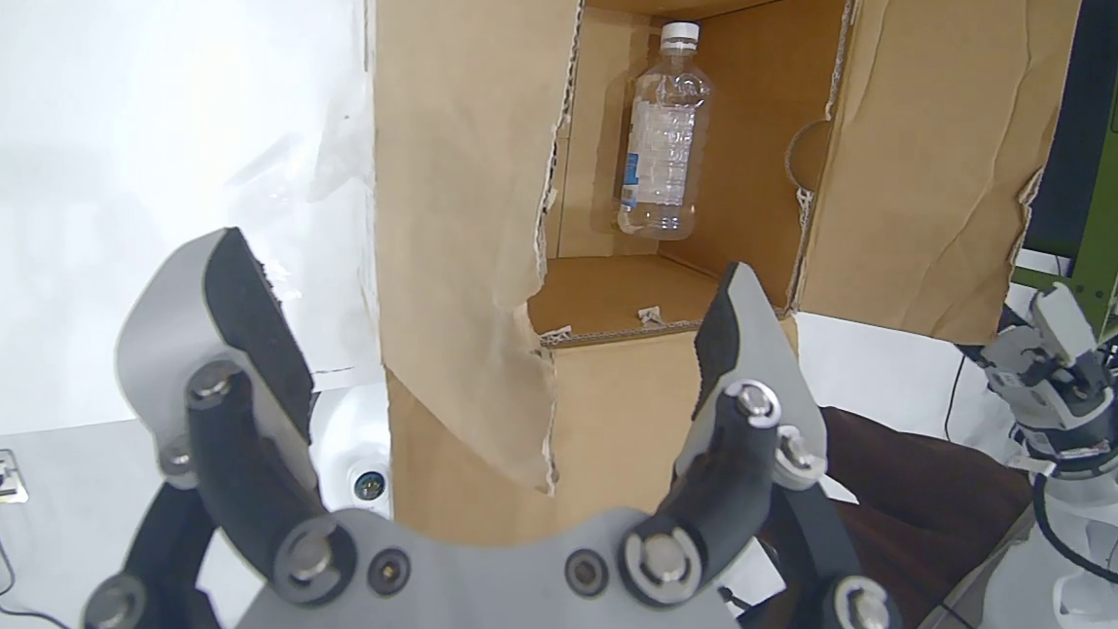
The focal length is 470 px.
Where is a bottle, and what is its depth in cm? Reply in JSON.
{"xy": [662, 144], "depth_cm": 39.2}
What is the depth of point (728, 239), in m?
0.40
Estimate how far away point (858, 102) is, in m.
0.30
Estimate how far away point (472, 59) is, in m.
0.14
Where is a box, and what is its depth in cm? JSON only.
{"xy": [471, 67], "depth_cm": 14.5}
